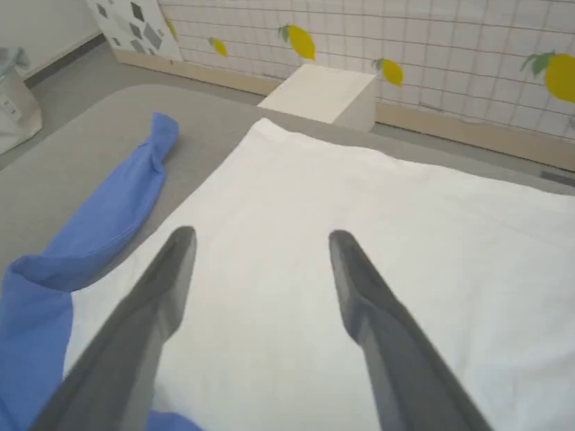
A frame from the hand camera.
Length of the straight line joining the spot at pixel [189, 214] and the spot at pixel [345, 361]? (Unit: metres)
roughly 0.198m
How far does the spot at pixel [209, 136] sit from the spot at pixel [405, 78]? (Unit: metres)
roughly 0.609m
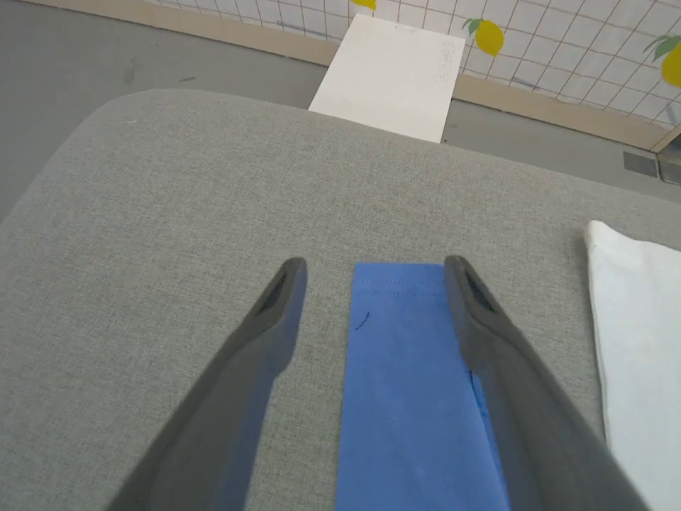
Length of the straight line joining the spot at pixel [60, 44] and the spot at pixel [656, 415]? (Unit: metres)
roughly 1.283m
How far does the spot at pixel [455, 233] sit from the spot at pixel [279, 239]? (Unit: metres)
roughly 0.118m
